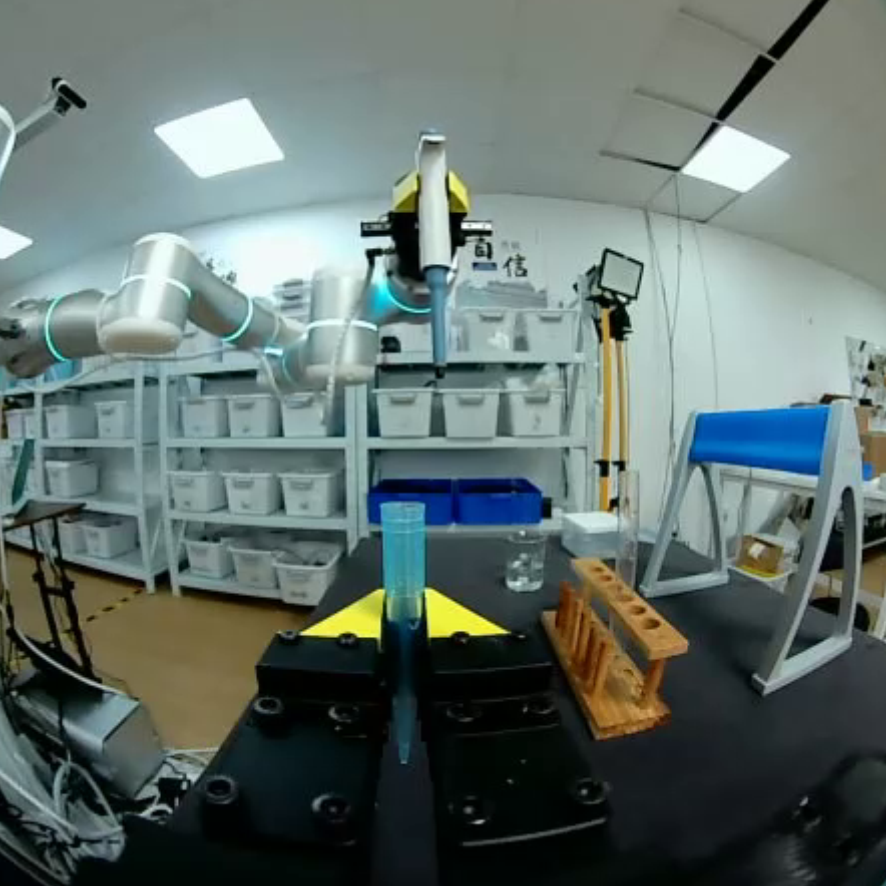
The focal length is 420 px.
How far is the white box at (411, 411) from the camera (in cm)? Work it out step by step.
Actual size ≈ 26.0 cm
Endpoints: (377, 411), (431, 411)
Size in the image = 431 − 377 = 54 px
Distance = focal length × actual size / size in the image = 420 × 26.0 / 54 = 202.2 cm
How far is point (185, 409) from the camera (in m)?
2.23
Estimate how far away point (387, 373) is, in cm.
250.2
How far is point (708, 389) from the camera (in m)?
2.45
